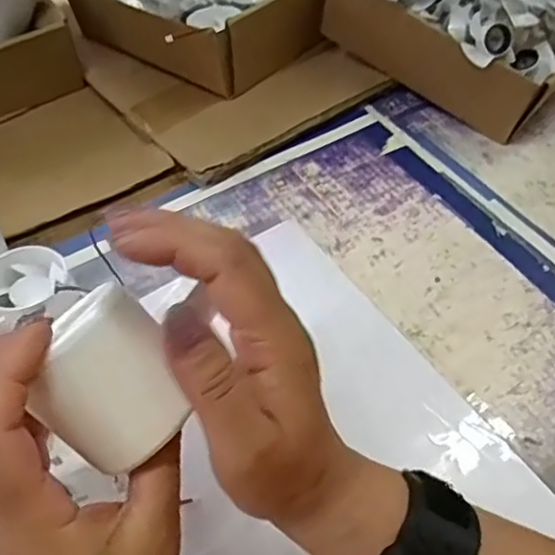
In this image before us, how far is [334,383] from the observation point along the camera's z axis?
394 millimetres

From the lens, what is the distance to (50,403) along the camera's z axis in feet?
0.758

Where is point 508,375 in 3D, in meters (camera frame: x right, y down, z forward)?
(0.150, 0.064, 0.390)

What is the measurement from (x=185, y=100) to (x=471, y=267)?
0.310 meters

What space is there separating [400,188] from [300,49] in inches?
7.30

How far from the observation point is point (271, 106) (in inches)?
21.42

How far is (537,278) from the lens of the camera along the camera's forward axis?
1.418 feet

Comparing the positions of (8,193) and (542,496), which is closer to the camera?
(542,496)

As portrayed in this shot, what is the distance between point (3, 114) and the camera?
0.570 metres

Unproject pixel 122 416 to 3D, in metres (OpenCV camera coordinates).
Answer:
(-0.060, 0.054, 0.241)

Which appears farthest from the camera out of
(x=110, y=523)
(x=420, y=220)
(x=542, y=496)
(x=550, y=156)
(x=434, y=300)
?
(x=550, y=156)

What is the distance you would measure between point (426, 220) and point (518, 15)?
16.7 centimetres

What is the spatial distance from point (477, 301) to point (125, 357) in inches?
10.74

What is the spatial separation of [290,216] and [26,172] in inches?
9.04

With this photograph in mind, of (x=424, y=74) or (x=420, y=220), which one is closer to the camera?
(x=420, y=220)

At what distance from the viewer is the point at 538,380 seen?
15.22 inches

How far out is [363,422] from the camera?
381 millimetres

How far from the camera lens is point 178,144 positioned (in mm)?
512

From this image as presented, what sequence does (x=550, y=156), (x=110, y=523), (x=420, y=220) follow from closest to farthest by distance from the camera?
(x=110, y=523), (x=420, y=220), (x=550, y=156)

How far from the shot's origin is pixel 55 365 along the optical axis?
227 mm

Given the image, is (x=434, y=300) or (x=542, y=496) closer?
(x=542, y=496)

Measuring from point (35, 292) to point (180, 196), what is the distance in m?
0.140

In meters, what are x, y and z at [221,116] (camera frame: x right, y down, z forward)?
(-0.048, -0.138, 0.531)
